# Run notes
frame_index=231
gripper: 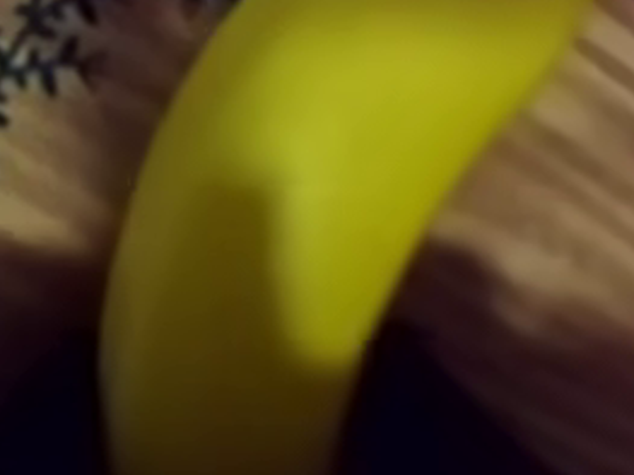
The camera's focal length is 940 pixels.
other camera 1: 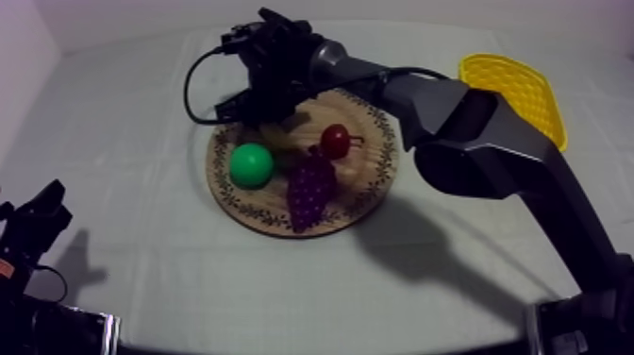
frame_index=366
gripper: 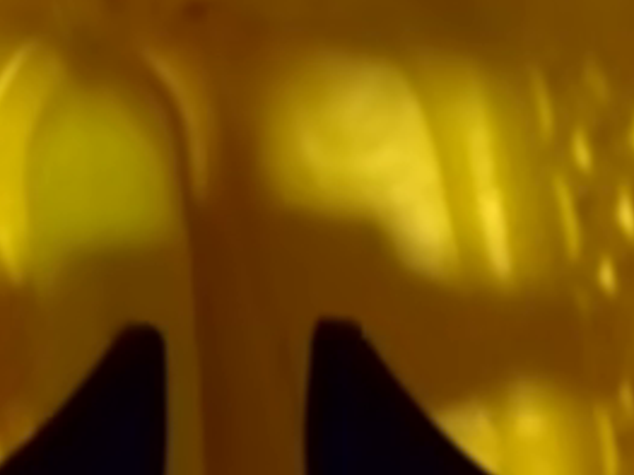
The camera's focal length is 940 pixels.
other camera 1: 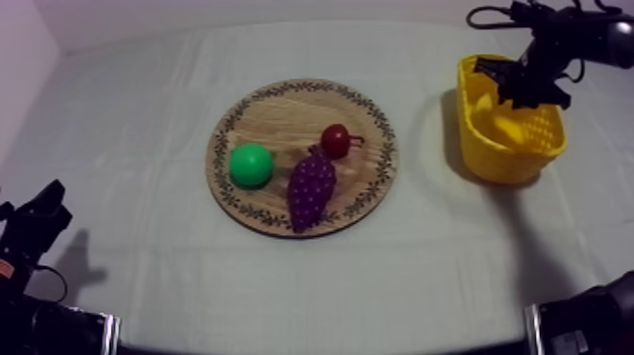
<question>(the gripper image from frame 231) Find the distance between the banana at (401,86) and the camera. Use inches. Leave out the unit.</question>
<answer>3.9</answer>
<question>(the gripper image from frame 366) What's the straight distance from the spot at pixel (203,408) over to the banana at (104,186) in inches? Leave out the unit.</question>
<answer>2.3</answer>
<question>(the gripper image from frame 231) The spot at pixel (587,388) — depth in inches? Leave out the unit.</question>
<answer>5.4</answer>
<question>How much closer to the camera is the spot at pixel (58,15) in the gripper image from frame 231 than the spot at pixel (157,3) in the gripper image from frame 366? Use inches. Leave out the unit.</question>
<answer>3.5</answer>
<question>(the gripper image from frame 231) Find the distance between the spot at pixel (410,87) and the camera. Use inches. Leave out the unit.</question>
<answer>3.9</answer>
